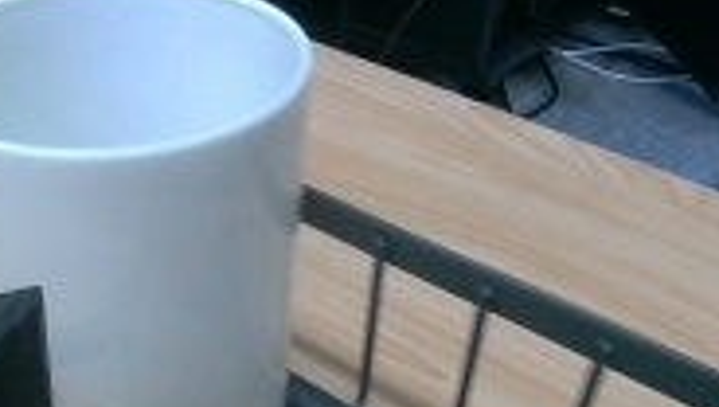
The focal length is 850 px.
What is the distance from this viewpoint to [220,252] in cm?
14.4

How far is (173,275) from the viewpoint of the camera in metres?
0.142

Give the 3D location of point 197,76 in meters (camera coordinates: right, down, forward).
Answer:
(-0.035, -0.027, 0.185)

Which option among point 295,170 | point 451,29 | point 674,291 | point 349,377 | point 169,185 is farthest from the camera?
point 451,29

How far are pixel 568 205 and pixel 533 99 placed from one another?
54.44 inches

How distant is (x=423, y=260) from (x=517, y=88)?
64.36 inches

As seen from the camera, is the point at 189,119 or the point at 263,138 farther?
the point at 189,119

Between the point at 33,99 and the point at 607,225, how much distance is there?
10.89 inches

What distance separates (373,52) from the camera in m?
1.573

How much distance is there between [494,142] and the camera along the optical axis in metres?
0.438

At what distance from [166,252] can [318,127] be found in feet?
1.006

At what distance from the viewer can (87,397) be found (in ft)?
0.517

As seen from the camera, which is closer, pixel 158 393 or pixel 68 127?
pixel 158 393

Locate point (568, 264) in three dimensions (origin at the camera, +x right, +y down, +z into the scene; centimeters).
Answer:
(8.6, 2.6, 36.0)

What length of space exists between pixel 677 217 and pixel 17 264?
0.325 meters

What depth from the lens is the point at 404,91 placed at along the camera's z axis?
0.477 m

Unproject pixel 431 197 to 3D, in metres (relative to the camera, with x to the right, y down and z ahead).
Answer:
(0.032, -0.002, 0.394)

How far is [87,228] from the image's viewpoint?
132 millimetres

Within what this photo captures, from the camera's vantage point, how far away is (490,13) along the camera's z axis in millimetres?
1535

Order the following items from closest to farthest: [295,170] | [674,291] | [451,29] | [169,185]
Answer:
1. [169,185]
2. [295,170]
3. [674,291]
4. [451,29]

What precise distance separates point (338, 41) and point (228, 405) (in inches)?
57.38

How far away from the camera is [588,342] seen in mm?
174
